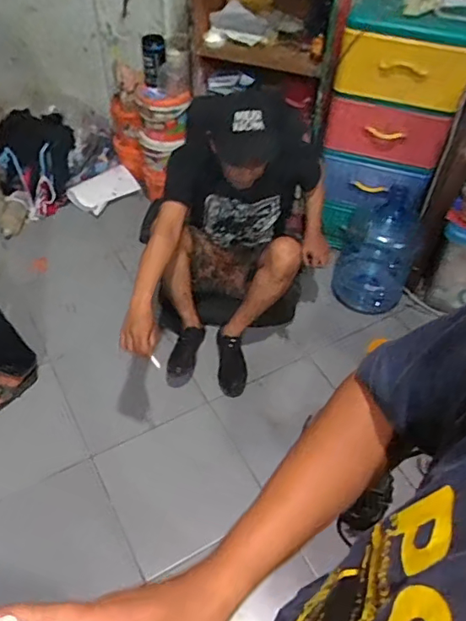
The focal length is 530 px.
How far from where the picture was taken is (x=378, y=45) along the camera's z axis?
1.433m

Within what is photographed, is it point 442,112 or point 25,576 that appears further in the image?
point 442,112

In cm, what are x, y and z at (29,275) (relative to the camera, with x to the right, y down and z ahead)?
(-73.6, -12.6, 189.1)

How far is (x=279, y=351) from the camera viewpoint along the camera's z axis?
1787 mm

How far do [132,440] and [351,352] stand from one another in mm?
816

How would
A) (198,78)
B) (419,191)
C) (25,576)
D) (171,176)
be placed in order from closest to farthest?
(25,576), (171,176), (419,191), (198,78)

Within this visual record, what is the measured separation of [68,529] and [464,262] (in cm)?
142.5

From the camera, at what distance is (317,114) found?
1711mm

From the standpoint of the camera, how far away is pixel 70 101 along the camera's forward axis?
2.554 m

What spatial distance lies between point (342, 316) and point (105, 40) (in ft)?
4.969

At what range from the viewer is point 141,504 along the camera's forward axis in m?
1.408

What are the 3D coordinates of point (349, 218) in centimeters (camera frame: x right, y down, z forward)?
(41.2, -32.8, 188.0)

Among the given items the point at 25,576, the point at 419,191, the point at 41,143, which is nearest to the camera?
the point at 25,576

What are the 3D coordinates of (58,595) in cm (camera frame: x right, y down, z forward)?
(-42.7, 69.8, 127.4)

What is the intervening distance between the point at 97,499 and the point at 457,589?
1.298 m

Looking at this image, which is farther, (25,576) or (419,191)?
(419,191)

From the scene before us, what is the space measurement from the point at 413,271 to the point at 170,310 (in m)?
0.813

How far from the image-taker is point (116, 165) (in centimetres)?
233.2

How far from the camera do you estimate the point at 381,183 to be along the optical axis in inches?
68.83

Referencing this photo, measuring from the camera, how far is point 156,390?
65.66 inches

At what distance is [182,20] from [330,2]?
568 mm

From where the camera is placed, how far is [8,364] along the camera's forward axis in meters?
1.565

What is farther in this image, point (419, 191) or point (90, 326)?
point (90, 326)
